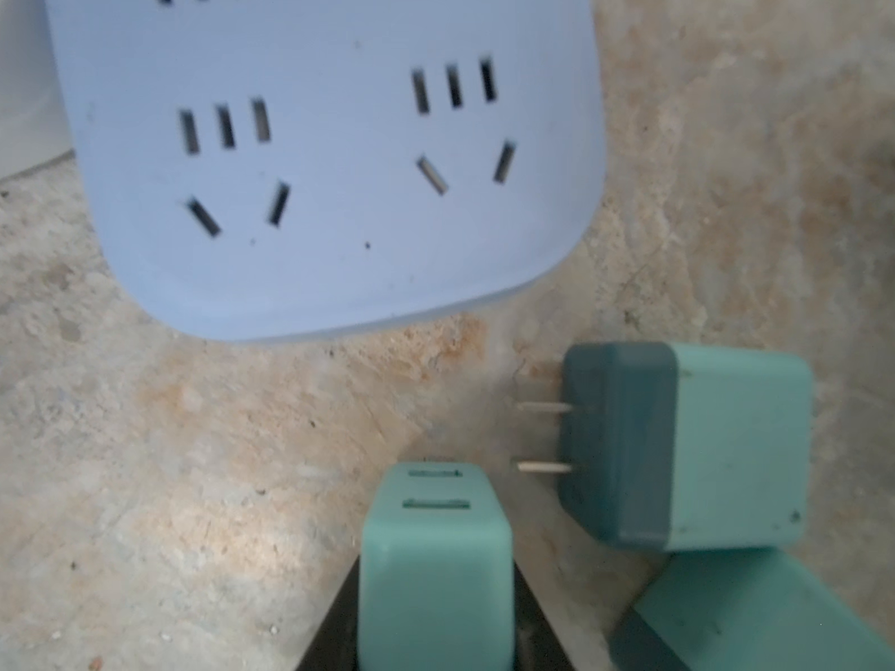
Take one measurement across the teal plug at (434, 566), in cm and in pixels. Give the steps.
Real size ≈ 2.5 cm
Edge pixels: (359, 566), (513, 566)
Size in the image = 513 - 359 = 154 px
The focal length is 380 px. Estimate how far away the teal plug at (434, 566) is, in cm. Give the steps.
Depth = focal length · real size / size in the image = 380 · 2.5 / 154 = 6.2 cm
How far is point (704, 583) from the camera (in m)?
0.09
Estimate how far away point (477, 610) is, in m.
0.06
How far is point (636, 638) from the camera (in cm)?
9.4
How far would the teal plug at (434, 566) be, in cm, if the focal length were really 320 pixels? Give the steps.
Depth = focal length · real size / size in the image = 320 · 2.5 / 154 = 5.2 cm
